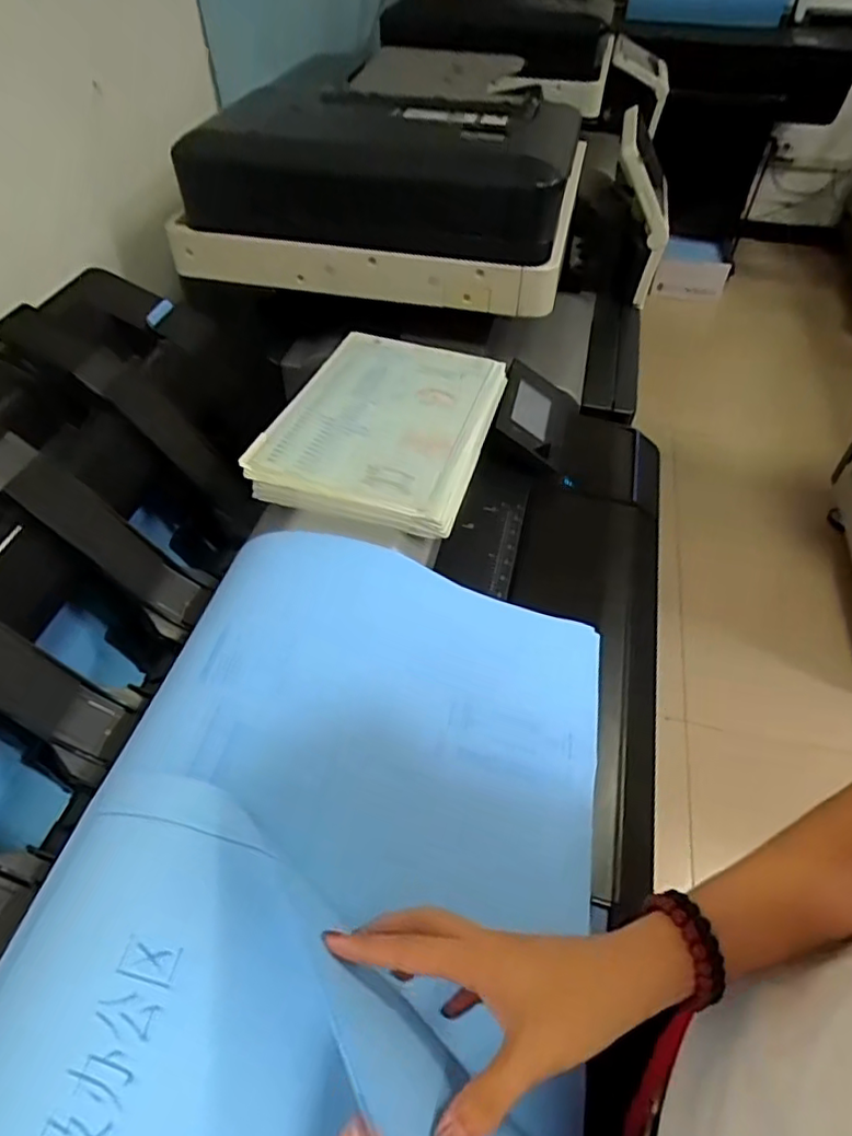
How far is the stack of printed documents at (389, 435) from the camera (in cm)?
76.7
